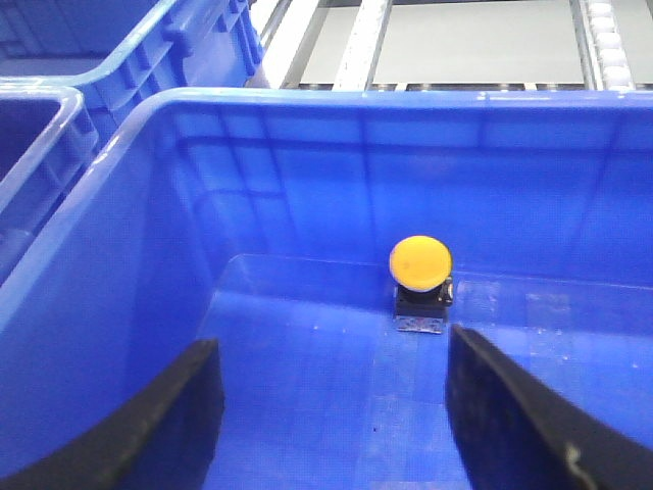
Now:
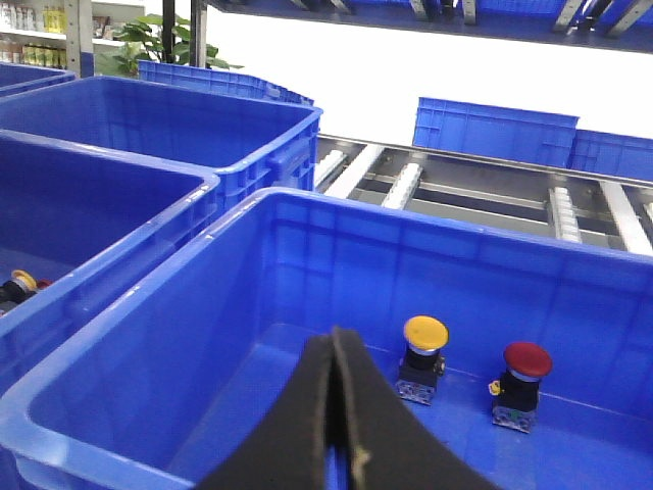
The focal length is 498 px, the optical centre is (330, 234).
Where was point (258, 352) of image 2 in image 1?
[218, 303]
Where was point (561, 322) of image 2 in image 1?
[612, 204]
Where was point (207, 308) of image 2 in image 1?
[107, 311]
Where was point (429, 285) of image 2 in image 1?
[416, 187]
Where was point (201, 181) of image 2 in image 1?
[57, 106]
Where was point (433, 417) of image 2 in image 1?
[447, 350]
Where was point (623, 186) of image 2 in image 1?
out of view
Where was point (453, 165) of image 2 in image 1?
out of view
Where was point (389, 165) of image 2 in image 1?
out of view
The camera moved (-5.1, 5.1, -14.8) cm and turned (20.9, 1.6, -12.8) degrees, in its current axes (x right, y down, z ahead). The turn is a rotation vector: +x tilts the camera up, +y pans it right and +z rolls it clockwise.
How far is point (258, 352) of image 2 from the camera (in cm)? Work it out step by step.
In image 1: (218, 303)
Lens distortion: small
With the camera's turn undone = (218, 303) rotated by (-20.9, -1.6, 12.8) degrees = (153, 473)
Disparity in y = 473 - 352 = 121 px
Pixels from centre = 473 - 234 = 239 px
Depth = (focal length * move down - pixels from centre * move ahead) / disparity = (498 * 5.1 - 239 * (-14.8)) / 121 = (2539.8 - (-3537.2)) / 121 = 6077 / 121 = 50.2 cm
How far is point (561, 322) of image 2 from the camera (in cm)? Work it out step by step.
In image 1: (612, 204)
Lens distortion: small
With the camera's turn undone = (612, 204) rotated by (-20.9, -1.6, 12.8) degrees = (591, 455)
Disparity in y = 455 - 322 = 133 px
Pixels from centre = 455 - 234 = 221 px
Depth = (focal length * move down - pixels from centre * move ahead) / disparity = (498 * 5.1 - 221 * (-14.8)) / 133 = (2539.8 - (-3270.8)) / 133 = 5810.6 / 133 = 43.7 cm
